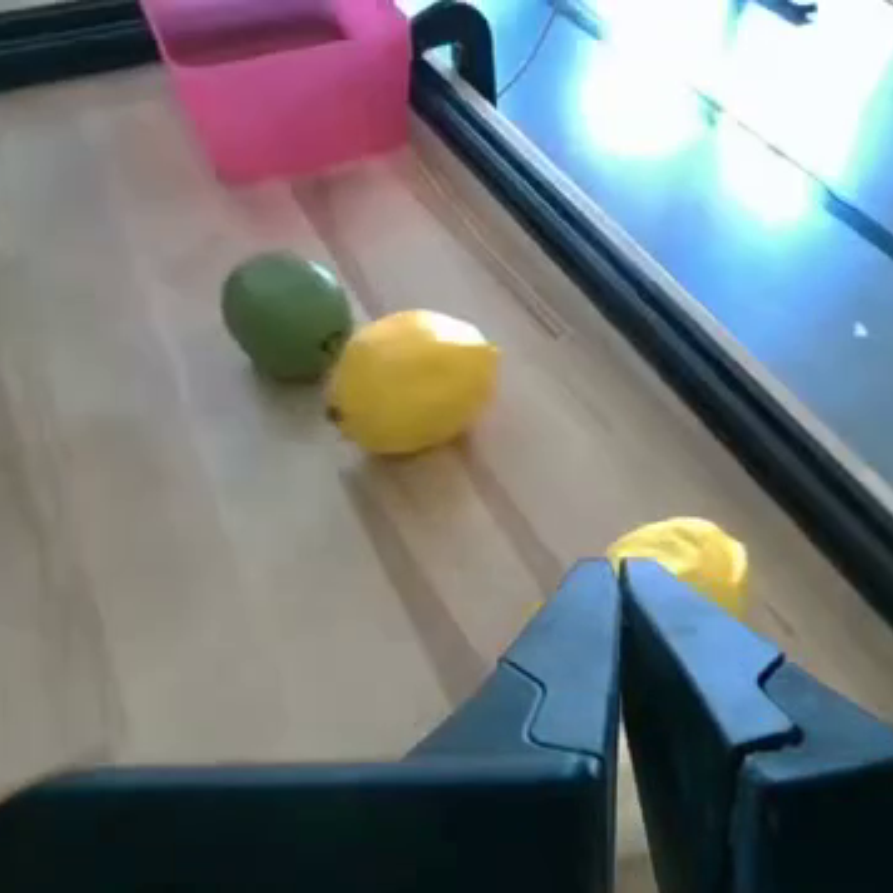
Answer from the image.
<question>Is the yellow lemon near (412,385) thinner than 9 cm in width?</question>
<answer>Yes.</answer>
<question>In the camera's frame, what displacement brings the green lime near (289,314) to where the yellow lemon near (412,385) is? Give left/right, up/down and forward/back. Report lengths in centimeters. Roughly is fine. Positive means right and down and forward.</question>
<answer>(+5, +3, -3)</answer>
